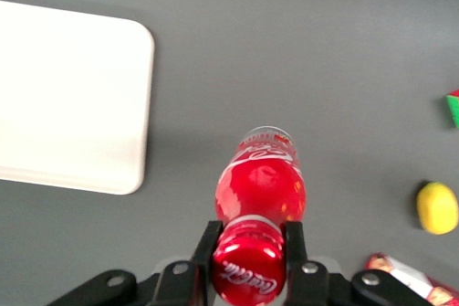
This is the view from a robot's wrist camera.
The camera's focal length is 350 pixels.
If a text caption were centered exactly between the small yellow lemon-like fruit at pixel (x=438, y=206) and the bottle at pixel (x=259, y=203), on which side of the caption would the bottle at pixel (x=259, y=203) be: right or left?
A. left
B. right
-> A. left
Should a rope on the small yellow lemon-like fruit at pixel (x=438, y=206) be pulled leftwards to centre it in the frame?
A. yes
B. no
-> A. yes
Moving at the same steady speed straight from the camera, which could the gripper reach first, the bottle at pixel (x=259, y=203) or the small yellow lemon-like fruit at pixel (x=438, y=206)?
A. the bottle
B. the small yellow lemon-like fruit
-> A. the bottle
